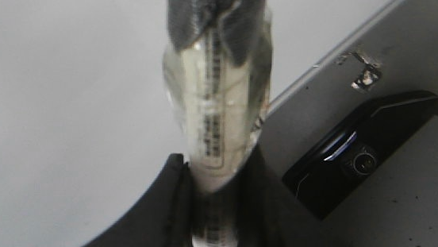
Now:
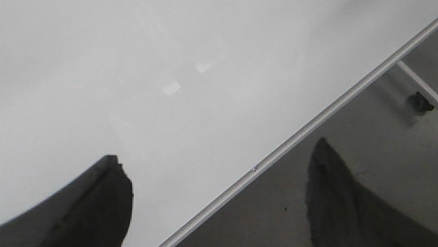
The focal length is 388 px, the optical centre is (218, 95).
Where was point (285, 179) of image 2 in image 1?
hidden
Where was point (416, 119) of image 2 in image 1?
out of view
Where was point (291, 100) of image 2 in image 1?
out of view
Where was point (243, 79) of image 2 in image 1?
out of view
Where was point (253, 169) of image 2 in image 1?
[315, 65]
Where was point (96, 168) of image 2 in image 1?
on the gripper
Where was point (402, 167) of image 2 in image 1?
[434, 39]
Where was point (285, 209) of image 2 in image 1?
[307, 87]
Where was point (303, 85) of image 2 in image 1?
out of view
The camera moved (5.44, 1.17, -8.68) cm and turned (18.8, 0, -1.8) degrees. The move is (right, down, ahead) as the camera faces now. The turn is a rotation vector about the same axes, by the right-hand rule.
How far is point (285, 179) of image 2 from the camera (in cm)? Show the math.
Match in image 1: hidden, so can't triangulate
Depth ≈ 117.2 cm
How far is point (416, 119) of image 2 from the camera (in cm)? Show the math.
Match in image 1: out of view, so can't triangulate
Depth ≈ 123.8 cm
